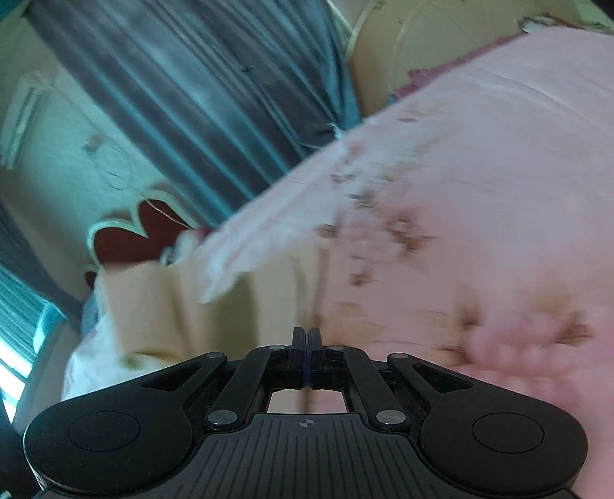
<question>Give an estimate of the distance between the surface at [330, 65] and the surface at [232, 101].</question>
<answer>53.8 cm or so.</answer>
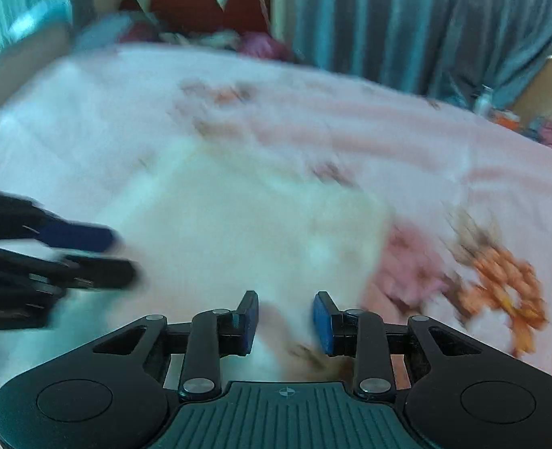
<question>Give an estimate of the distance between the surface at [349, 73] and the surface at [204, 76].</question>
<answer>119.8 cm or so.</answer>
